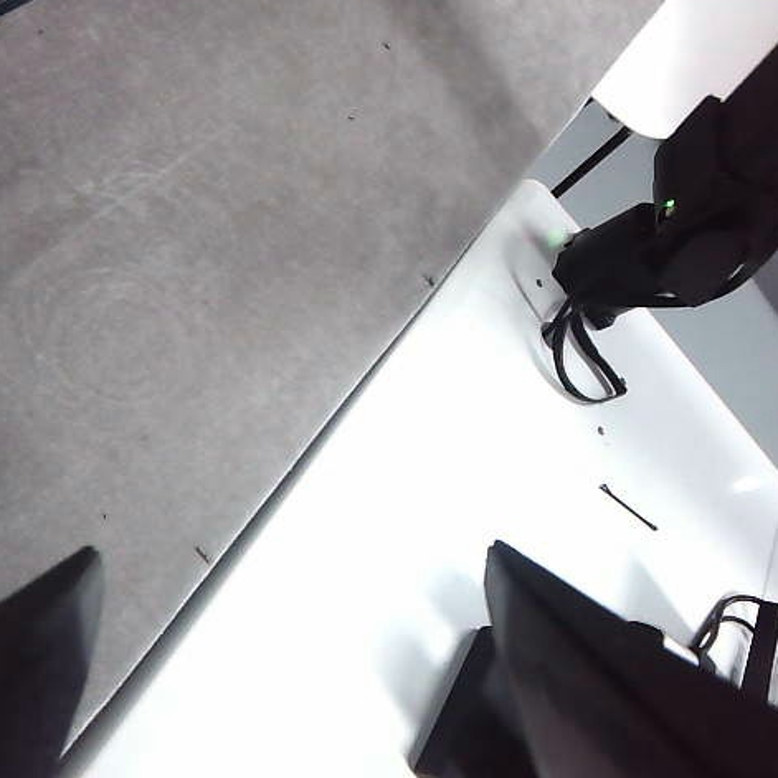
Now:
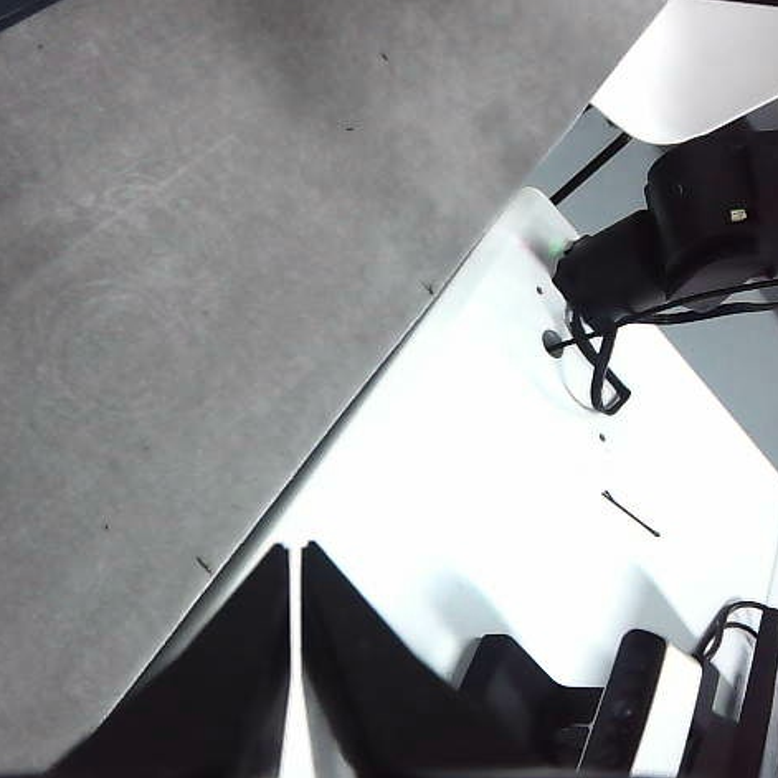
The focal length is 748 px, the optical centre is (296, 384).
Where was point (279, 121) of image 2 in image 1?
[281, 109]
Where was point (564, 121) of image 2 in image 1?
[565, 113]
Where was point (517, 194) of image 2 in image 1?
[518, 185]
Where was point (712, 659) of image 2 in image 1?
[709, 652]
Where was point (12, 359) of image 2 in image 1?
[11, 346]
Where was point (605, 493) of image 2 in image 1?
[603, 486]
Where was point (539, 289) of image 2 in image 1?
[538, 282]
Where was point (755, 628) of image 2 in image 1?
[751, 622]
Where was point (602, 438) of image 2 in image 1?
[600, 431]
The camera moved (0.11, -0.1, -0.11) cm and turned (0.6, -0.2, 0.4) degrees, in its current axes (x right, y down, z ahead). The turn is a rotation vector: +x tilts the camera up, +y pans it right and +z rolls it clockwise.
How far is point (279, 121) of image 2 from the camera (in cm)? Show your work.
In image 1: (281, 109)
Lens distortion: small
With the camera's turn undone = (281, 109) rotated by (-0.6, 0.2, -0.4) degrees = (282, 118)
Disparity in x = 282 - 279 = 3 px, too small to triangulate
Depth by eye: about 42.4 cm
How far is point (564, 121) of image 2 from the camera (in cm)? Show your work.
In image 1: (565, 113)
Lens distortion: small
With the camera's turn undone = (565, 113) rotated by (-0.6, 0.2, -0.4) degrees = (565, 120)
Disparity in x = 565 - 564 = 1 px, too small to triangulate
Depth by eye: about 58.6 cm
